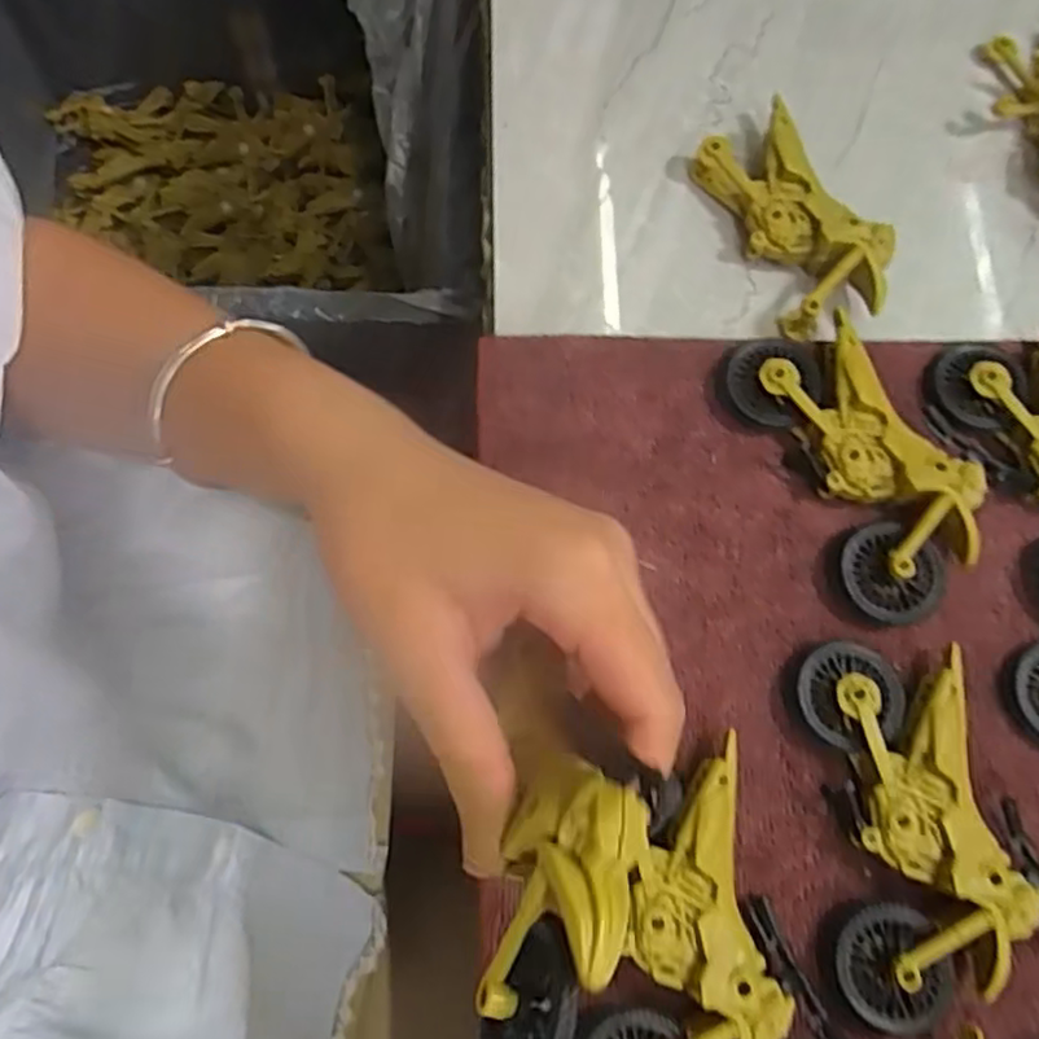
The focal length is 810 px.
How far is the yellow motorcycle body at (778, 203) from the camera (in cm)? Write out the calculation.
Endpoints: (769, 118), (881, 309)
True size ≈ 9.2 cm
Apparent size = √((881 - 769)² + (309 - 118)²) = 221 px
Depth = focal length × true size / apparent size = 810 × 9.2 / 221 = 33.7 cm
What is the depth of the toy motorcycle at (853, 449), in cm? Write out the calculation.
Endpoints: (753, 341), (923, 618)
True size ≈ 12.1 cm
Apparent size = √((923 - 753)² + (618 - 341)²) = 325 px
Depth = focal length × true size / apparent size = 810 × 12.1 / 325 = 30.2 cm
